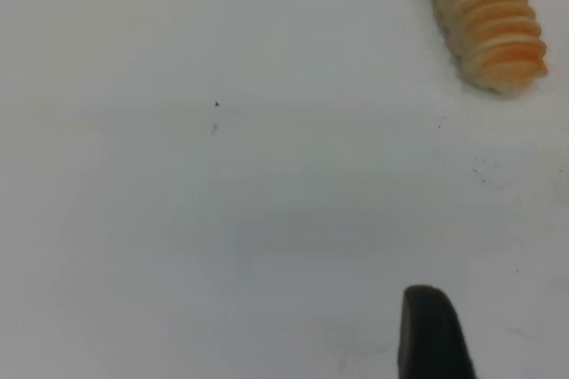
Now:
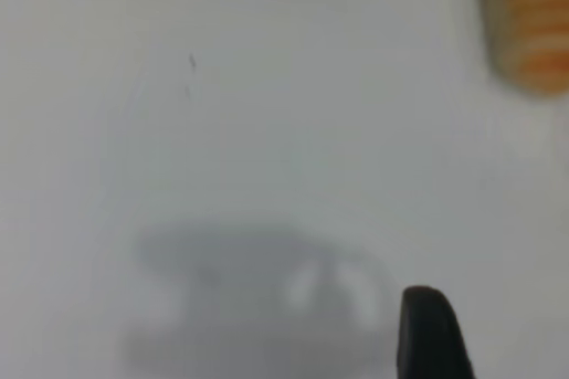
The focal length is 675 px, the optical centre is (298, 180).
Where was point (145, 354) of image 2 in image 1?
[190, 345]
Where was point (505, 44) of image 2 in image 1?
[467, 52]
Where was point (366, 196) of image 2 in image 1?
[374, 188]
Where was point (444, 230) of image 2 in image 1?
[448, 207]
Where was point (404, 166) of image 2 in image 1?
[403, 160]
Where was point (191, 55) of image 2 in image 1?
[210, 100]
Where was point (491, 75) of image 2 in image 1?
[463, 85]
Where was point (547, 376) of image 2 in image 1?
out of view
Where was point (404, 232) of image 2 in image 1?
[413, 213]
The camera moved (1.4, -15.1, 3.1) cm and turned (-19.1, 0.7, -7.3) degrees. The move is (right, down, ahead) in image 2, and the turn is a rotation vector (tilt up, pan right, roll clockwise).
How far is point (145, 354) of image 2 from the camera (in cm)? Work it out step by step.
Match in image 1: (190, 345)
Lens distortion: small
With the camera's turn undone = (190, 345) rotated by (19.1, -0.7, 7.3) degrees = (178, 102)
Disparity in y = 102 - 354 = -252 px
Pixels from centre = 102 - 180 = -78 px
Depth = (focal length * move down - pixels from centre * move ahead) / disparity = (675 * (-15.1) - (-78) * 3.1) / (-252) = (-10192.5 - (-241.8)) / (-252) = -9950.7 / (-252) = 39.5 cm
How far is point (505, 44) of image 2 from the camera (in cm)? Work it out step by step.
Match in image 1: (467, 52)
Lens distortion: small
With the camera's turn undone = (467, 52) rotated by (19.1, -0.7, 7.3) degrees = (511, -179)
Disparity in y = -179 - 44 = -223 px
Pixels from centre = -179 - 180 = -359 px
Depth = (focal length * move down - pixels from centre * move ahead) / disparity = (675 * (-15.1) - (-359) * 3.1) / (-223) = (-10192.5 - (-1112.9)) / (-223) = -9079.6 / (-223) = 40.7 cm
